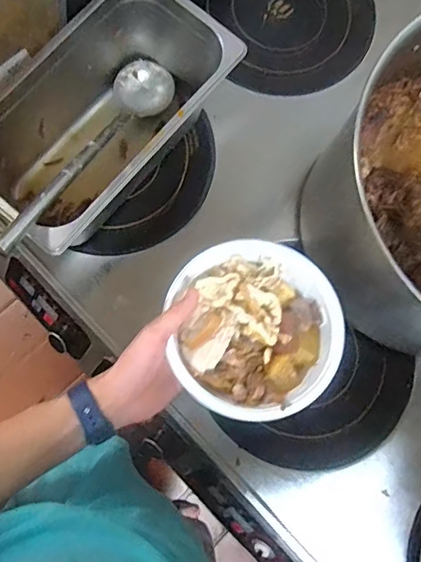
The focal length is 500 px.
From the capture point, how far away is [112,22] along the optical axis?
1.893 feet

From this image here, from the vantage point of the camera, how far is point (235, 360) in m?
0.503

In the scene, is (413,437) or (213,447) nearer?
(213,447)

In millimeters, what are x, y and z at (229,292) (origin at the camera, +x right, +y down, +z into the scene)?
(16, 10, 492)

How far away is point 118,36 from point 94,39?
0.050 meters

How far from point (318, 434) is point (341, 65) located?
1.722 feet

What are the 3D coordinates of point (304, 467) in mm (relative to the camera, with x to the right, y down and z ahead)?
(118, 237, 661)

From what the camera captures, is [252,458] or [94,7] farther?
[252,458]

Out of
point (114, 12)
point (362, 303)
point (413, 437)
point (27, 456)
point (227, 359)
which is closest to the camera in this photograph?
point (27, 456)

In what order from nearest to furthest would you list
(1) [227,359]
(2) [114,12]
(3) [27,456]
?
(3) [27,456] → (1) [227,359] → (2) [114,12]

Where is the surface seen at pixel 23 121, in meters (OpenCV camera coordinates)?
(-0.226, -0.192, 0.571)

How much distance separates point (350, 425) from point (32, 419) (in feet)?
1.342

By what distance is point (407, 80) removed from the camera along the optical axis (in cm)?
60.5

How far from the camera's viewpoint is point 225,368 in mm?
511

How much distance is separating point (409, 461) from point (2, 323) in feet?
3.736

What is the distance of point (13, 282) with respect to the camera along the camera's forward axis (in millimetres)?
666

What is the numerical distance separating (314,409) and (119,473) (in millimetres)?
264

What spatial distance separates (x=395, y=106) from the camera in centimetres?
59.2

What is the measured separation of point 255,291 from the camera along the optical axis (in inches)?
19.62

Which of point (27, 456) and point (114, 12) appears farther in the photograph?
point (114, 12)

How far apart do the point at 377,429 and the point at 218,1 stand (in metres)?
0.641

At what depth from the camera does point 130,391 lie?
46.2 centimetres

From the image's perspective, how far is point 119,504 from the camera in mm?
501
